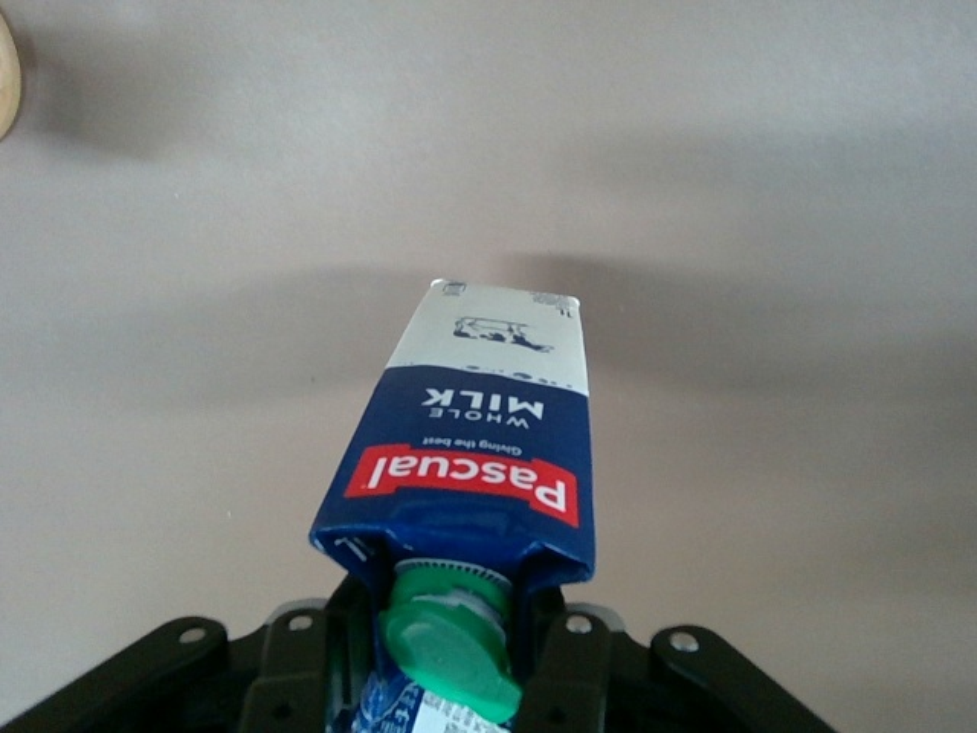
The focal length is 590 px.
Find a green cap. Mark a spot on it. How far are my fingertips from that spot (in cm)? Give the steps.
Where the fingertips would meet: at (456, 596), depth: about 16.4 cm
Green cap: at (452, 649), depth: about 12.9 cm
Forward = object depth - fingertip depth = 12.9 - 16.4 = -3.5 cm
Right of the fingertips: about 0.1 cm
Down from the fingertips: about -0.2 cm
Distance = sqrt(forward^2 + right^2 + down^2) = sqrt((-3.5)^2 + 0.1^2 + (-0.2)^2) = 3.5 cm
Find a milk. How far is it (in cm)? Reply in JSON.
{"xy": [475, 443], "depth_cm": 15.7}
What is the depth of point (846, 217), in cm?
40.7
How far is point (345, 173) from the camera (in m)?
0.404
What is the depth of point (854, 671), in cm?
56.4
